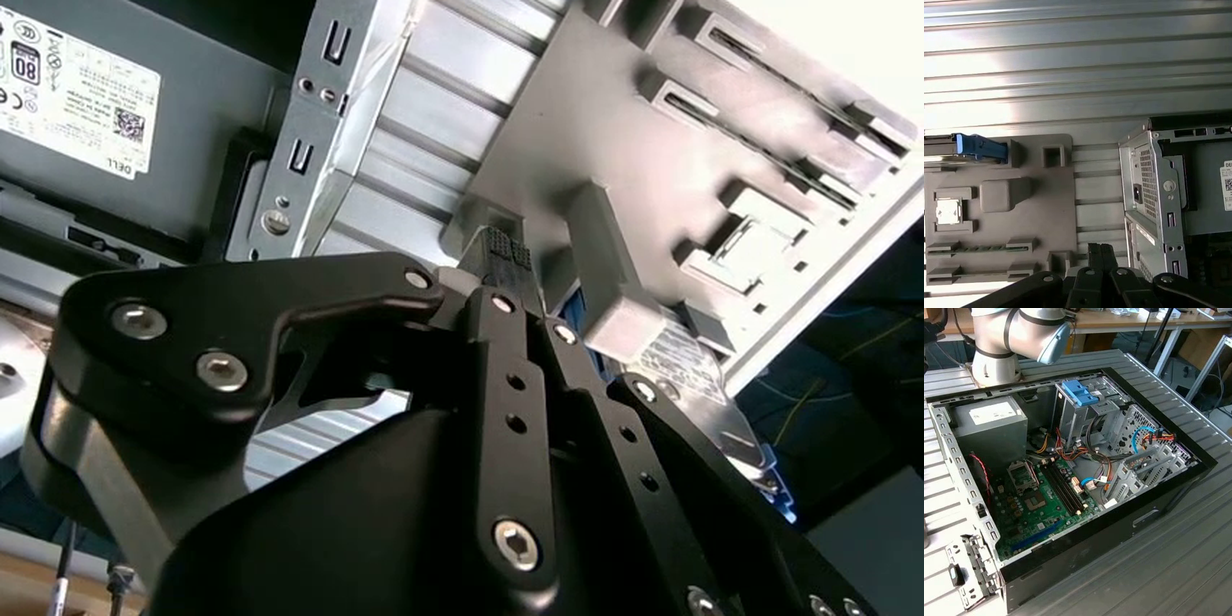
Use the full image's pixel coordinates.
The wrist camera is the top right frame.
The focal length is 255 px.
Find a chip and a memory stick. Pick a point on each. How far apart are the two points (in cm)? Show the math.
Chip: pixel (948, 212), depth ≈ 35.3 cm
Memory stick: pixel (981, 249), depth ≈ 35.1 cm
Offset in the image plane ≈ 7.0 cm
Depth offset = 35.3 − 35.1 = 0.2 cm
Total distance = √(offset in the image plane² + depth offset²) = √(7.0² + 0.2²) = 7.0 cm
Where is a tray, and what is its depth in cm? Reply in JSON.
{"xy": [1036, 193], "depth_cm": 36.7}
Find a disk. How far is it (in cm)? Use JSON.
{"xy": [927, 148], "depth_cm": 22.3}
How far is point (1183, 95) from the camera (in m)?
0.38
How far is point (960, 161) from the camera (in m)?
0.25
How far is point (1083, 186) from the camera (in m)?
0.37
